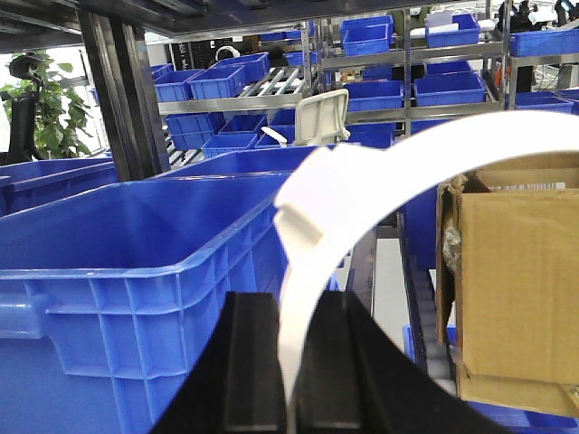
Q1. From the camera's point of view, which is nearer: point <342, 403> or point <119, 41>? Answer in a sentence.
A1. Comparing how far point <342, 403> and point <119, 41> are from the camera, the nearer is point <342, 403>.

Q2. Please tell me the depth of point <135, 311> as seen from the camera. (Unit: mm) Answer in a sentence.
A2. Along the camera's viewing axis, point <135, 311> is 315 mm out.

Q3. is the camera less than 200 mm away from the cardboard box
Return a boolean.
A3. false

